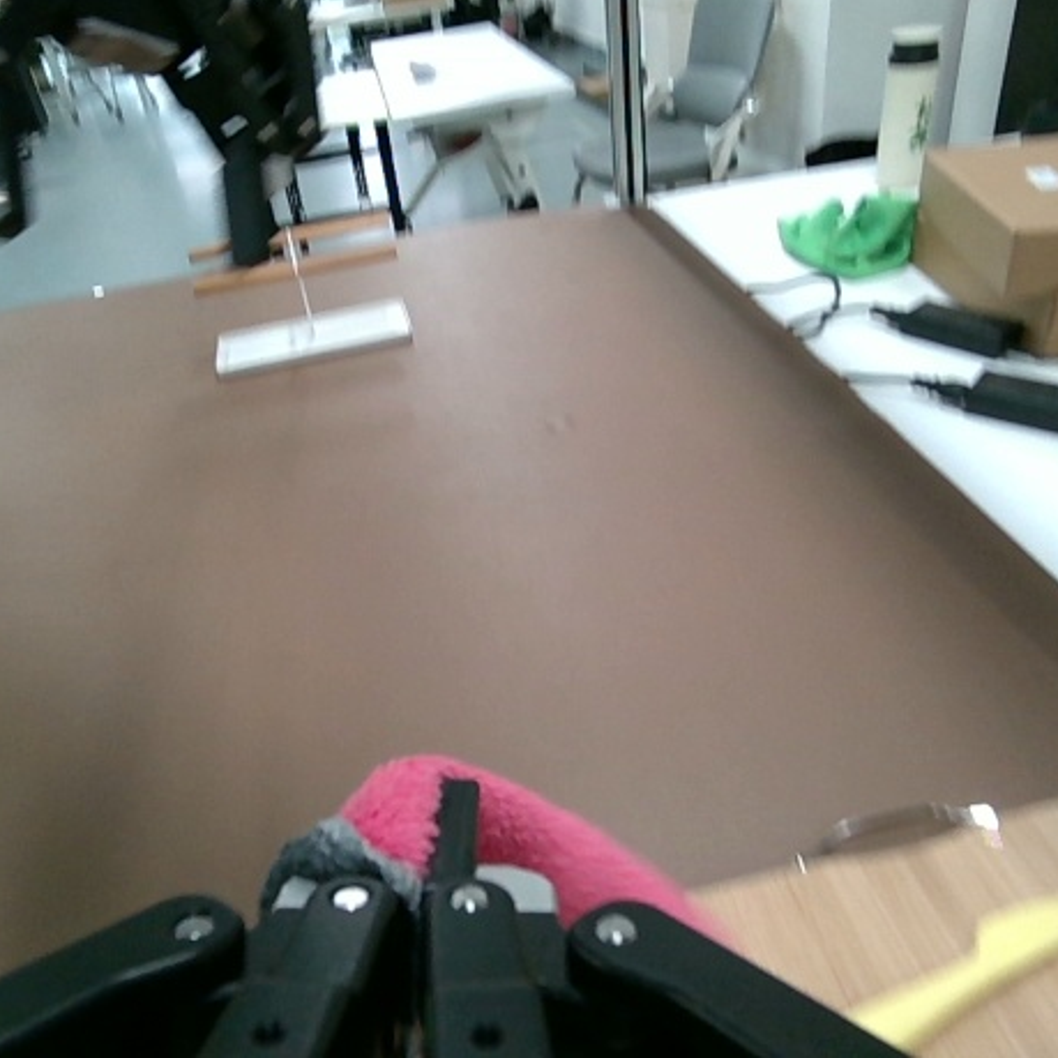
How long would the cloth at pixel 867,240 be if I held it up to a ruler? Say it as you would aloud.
sixteen centimetres

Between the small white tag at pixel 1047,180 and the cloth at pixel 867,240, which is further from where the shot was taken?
the cloth

